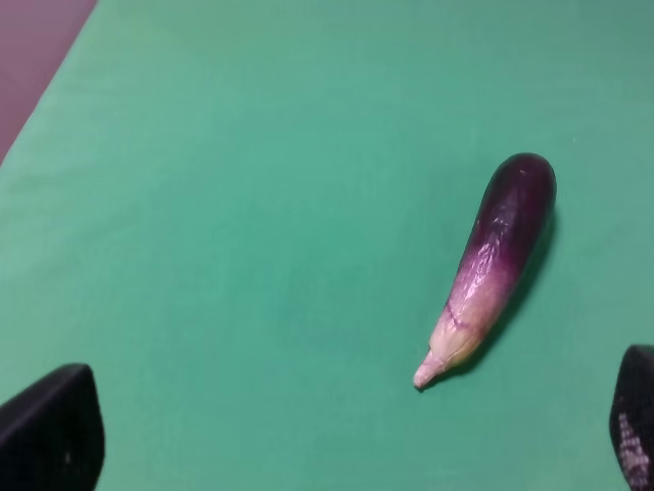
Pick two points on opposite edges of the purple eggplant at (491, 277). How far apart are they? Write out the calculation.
True size ≈ 3.4 cm
Opposite edges: (459, 264), (515, 288)
Size in the image = √((515 − 459)² + (288 − 264)²) = 61 px
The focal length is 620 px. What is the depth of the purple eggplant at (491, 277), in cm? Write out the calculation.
Distance from the camera = focal length × true size ÷ size in the image = 620 × 3.4 ÷ 61 = 34.6 cm
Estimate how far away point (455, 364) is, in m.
0.348
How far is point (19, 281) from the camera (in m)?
0.370
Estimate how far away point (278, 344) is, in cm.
35.9
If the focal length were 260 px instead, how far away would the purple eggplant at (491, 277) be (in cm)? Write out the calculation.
Distance from the camera = focal length × true size ÷ size in the image = 260 × 3.4 ÷ 61 = 14.5 cm
